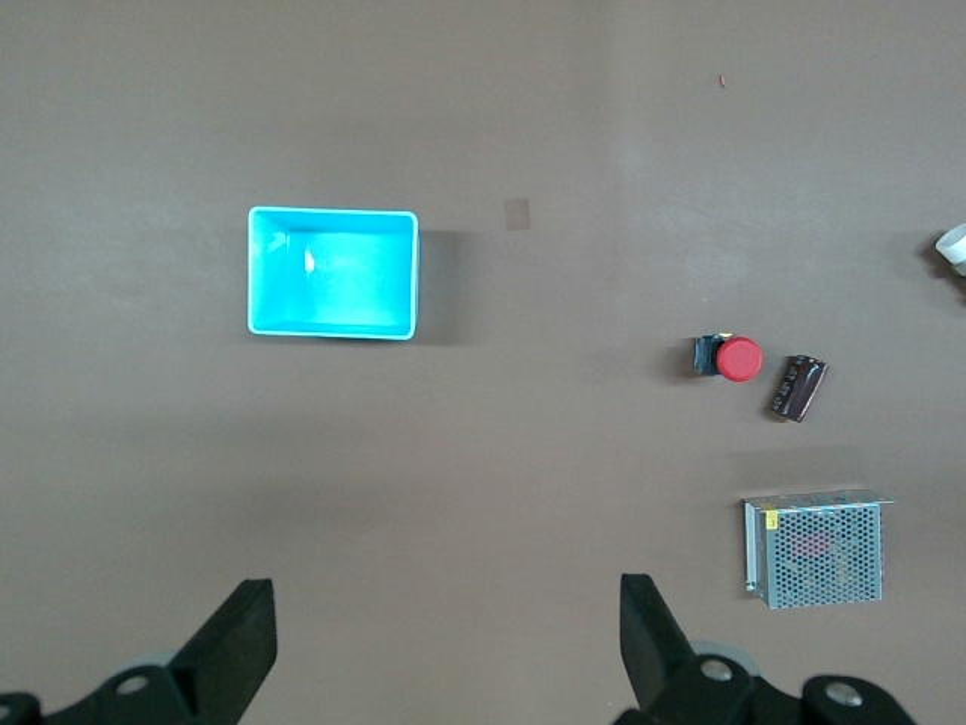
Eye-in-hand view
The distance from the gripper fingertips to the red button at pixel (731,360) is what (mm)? around 405 mm
